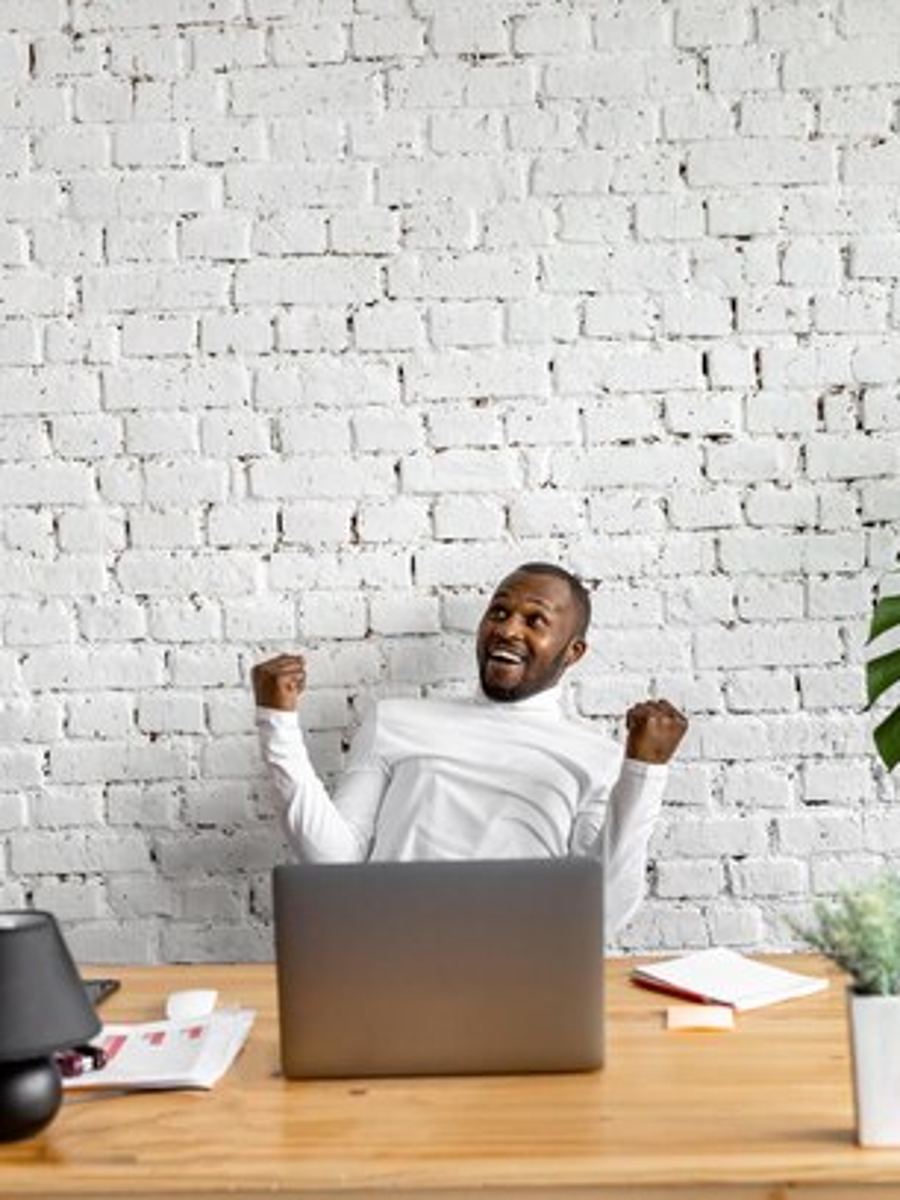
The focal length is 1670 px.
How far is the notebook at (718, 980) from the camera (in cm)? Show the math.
Opposite edges: (633, 971), (826, 986)
Physical size ~ 27.4 cm
Apparent size = sqrt((826 - 633)**2 + (986 - 971)**2) = 194 px
Distance from the camera = focal length * physical size / apparent size = 1670 * 27.4 / 194 = 235.9 cm
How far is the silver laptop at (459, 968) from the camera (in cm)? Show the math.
Opposite edges: (275, 972), (604, 966)
Physical size ~ 38.4 cm
Apparent size = sqrt((604 - 275)**2 + (972 - 966)**2) = 329 px
Distance from the camera = focal length * physical size / apparent size = 1670 * 38.4 / 329 = 194.9 cm
